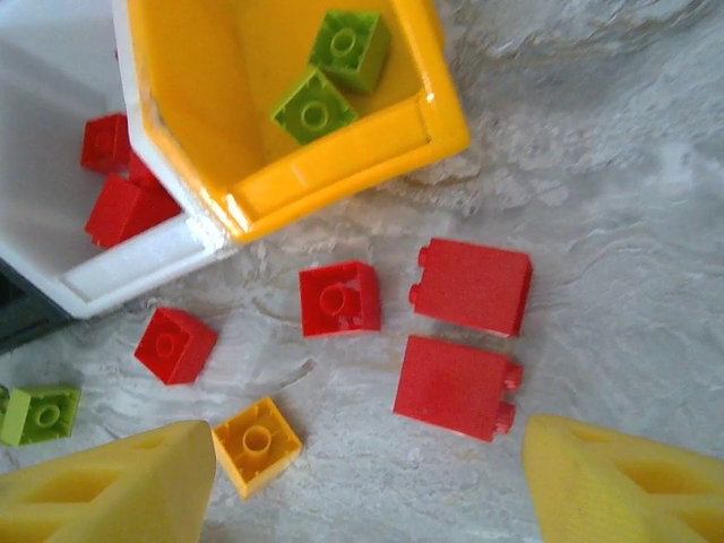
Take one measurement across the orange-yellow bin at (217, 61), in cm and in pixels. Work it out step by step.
True size ≈ 12.6 cm
Edge pixels: (145, 126), (452, 82)
Size in the image = sqrt((452 - 145)^2 + (126 - 82)^2) = 310 px
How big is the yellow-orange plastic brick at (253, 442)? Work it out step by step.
True size ≈ 3.5 cm
Edge pixels: (236, 415), (275, 476)
Size in the image = sqrt((275 - 236)^2 + (476 - 415)^2) = 72 px
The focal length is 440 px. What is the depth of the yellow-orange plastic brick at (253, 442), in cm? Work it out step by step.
Depth = focal length * true size / size in the image = 440 * 3.5 / 72 = 21.4 cm
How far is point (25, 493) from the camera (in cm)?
6.3
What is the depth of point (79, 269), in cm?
23.9
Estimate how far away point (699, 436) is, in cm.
15.8
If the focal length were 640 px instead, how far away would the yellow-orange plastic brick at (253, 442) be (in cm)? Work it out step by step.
Depth = focal length * true size / size in the image = 640 * 3.5 / 72 = 31.1 cm
